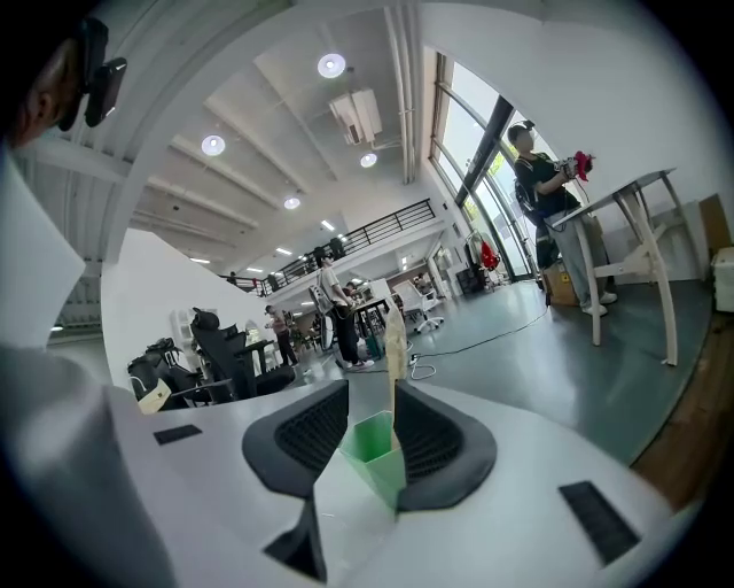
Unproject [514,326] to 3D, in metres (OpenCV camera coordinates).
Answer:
(1.433, 0.307, 1.398)

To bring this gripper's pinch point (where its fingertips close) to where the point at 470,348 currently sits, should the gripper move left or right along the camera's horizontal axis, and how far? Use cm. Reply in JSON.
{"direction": "right", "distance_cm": 95.1}

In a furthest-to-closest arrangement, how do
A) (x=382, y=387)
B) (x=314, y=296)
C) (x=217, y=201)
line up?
(x=217, y=201)
(x=314, y=296)
(x=382, y=387)

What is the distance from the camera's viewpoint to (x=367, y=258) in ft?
20.082

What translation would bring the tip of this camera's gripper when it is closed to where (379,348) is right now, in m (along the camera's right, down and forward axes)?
(0.148, 0.661, 2.167)

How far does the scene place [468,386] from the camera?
3.065 feet

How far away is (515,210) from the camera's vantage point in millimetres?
2355

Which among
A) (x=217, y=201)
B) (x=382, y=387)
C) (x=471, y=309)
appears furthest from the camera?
(x=217, y=201)

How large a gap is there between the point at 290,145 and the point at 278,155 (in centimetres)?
54.2

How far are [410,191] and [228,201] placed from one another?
693.5 cm

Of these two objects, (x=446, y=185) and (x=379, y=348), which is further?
(x=446, y=185)

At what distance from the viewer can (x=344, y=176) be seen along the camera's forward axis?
6.017 m

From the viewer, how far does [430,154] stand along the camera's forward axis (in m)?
4.307

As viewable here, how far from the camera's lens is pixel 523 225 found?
2.308m

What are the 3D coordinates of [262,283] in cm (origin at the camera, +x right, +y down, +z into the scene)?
(-481.4, -56.3, 711.2)

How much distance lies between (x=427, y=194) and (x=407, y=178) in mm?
980

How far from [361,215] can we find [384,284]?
493.1 cm

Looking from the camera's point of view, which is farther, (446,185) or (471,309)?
(446,185)

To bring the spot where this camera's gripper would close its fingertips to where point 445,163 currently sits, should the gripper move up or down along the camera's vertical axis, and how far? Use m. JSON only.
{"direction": "up", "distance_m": 3.734}

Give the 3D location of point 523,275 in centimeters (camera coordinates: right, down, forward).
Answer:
(312.7, -41.4, 280.3)

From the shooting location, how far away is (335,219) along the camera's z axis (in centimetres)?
691.4

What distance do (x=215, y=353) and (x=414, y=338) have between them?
2.431 metres

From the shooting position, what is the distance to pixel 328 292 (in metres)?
2.231

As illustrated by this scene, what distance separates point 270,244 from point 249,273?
2.359 metres

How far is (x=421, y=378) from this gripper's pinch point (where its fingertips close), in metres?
1.401

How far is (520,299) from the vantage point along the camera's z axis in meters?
2.035

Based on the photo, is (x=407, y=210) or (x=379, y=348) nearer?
(x=379, y=348)
